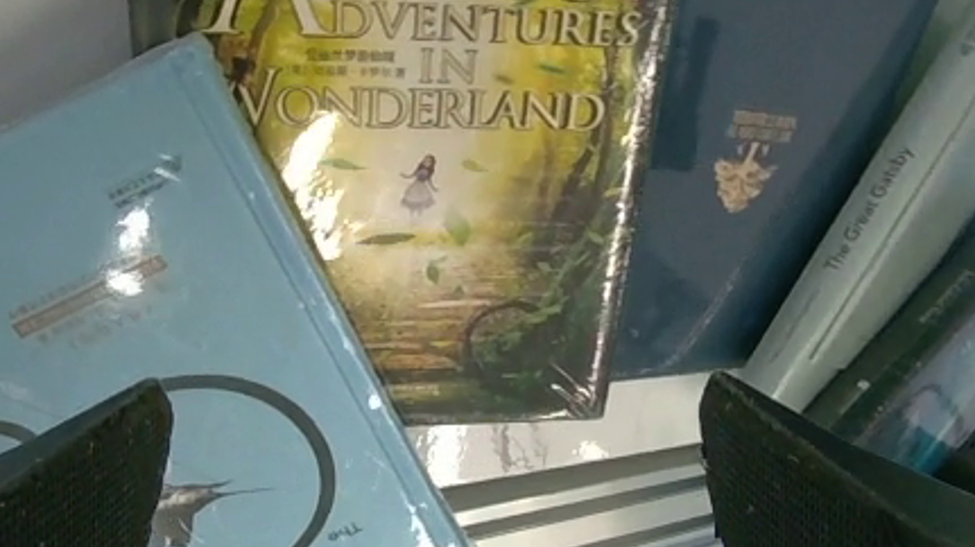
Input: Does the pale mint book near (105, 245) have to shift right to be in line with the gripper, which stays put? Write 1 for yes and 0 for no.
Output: 1
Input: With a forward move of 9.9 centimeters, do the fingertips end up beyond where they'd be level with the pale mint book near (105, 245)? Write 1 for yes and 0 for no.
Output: 1
